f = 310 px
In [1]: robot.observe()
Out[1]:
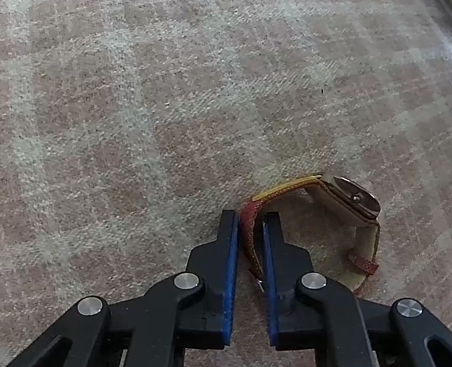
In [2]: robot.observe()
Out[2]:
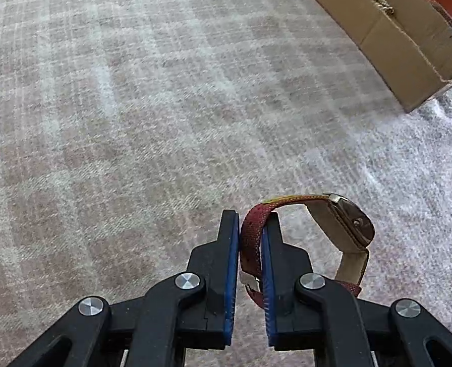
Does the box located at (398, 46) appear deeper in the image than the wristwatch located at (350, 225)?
yes
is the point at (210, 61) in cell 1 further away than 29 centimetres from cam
no
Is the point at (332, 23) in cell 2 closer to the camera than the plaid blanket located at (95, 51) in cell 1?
no
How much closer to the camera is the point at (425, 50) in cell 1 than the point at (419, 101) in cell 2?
10.9 centimetres
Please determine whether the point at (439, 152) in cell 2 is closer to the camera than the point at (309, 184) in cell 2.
no
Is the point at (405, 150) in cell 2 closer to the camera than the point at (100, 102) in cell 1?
no
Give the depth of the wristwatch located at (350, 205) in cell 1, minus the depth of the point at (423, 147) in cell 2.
-16.7 centimetres
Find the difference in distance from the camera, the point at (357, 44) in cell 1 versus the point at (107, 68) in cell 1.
3.8 centimetres
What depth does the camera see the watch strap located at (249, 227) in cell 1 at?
11.8 centimetres
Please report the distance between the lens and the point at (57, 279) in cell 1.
10.4 centimetres
